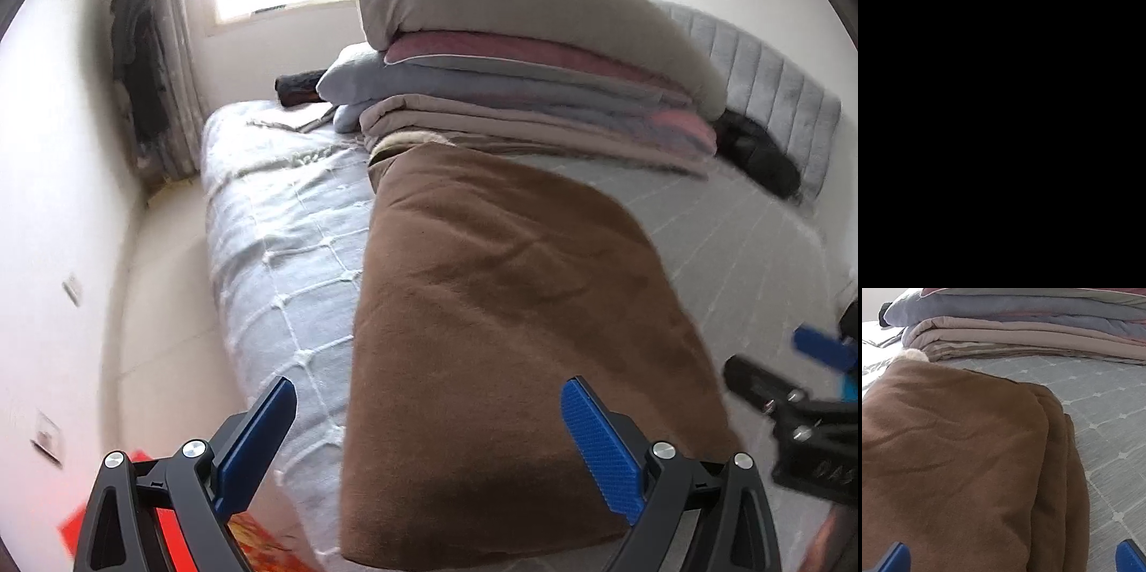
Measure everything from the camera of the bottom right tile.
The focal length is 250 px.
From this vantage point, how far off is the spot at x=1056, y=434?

roughly 27.9 cm

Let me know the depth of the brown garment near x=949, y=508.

roughly 19.8 cm

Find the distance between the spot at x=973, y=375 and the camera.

roughly 31.7 cm

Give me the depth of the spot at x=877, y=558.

roughly 15.5 cm

